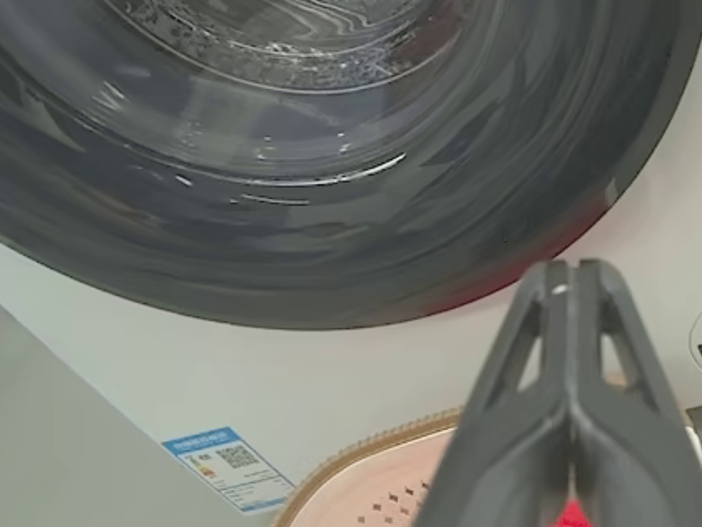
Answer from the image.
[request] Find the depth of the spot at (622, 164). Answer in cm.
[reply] ~44.7 centimeters
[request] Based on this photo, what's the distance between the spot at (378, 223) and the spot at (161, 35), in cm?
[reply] ~16.8 centimeters
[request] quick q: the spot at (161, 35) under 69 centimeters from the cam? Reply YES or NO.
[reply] YES
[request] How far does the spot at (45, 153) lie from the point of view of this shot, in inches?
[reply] ~21.9 inches
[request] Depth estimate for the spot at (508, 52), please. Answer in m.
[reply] ~0.443 meters
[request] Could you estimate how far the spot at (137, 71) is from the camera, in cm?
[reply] ~54.9 centimeters
